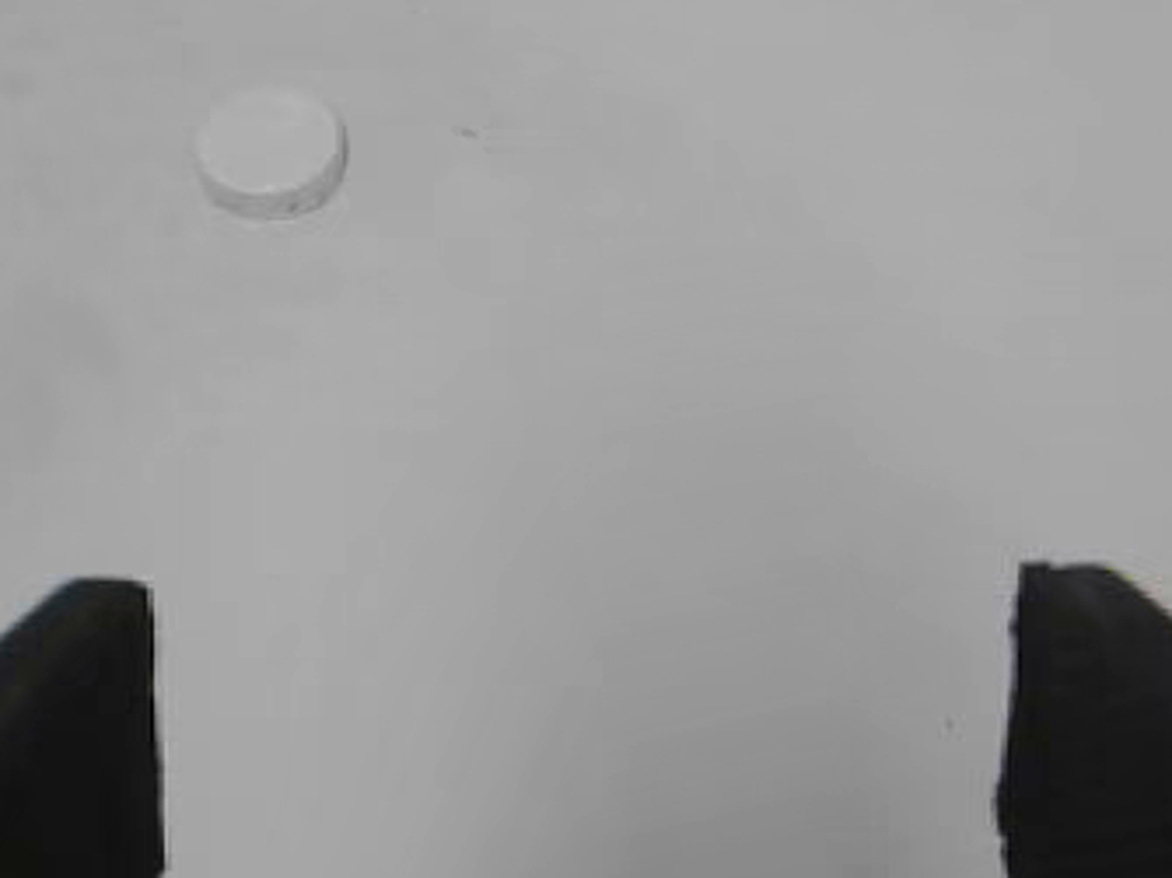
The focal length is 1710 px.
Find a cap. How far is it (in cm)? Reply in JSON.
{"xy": [271, 145], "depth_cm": 46.7}
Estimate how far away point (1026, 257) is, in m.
0.453
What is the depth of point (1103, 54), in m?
0.499
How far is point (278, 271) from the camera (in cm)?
44.6
